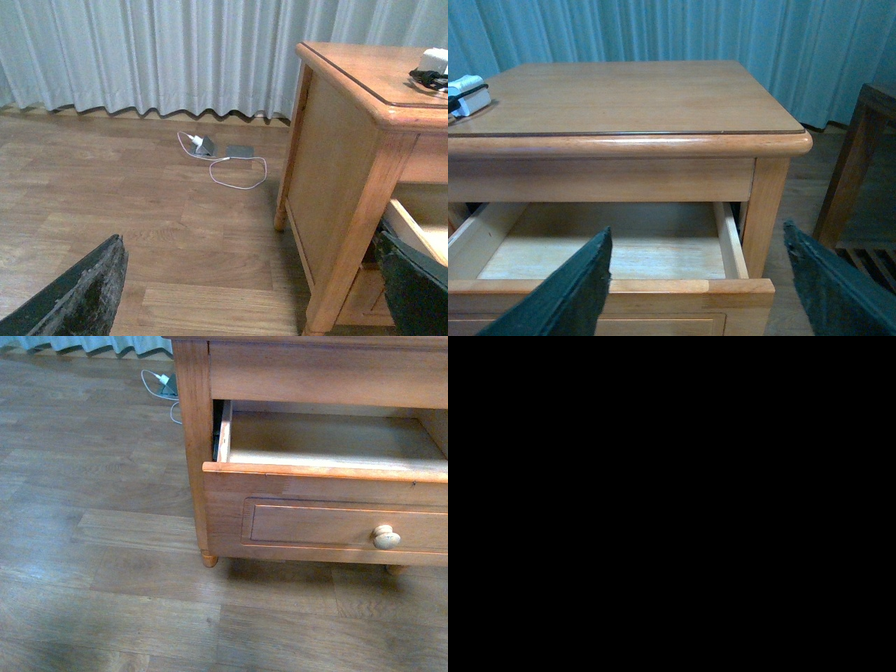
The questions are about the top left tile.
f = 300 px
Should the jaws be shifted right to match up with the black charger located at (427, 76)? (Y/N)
Y
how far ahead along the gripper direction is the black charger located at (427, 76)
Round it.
0.26 meters
